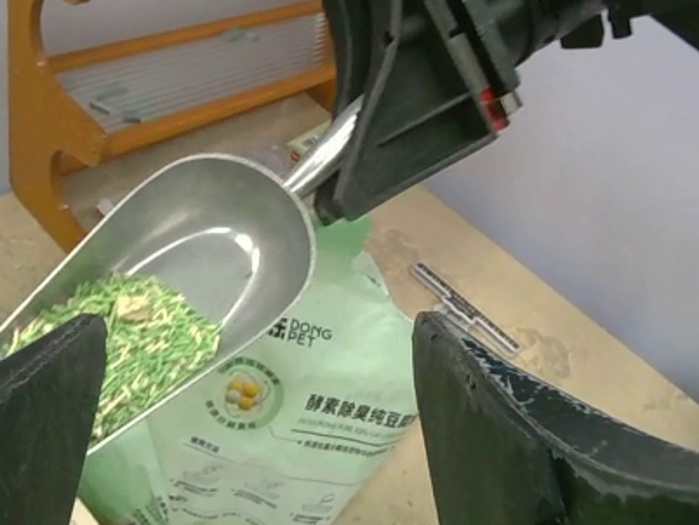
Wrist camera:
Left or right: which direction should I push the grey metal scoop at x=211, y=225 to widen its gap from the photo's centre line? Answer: left
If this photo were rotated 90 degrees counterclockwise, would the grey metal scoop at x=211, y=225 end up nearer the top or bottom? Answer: bottom
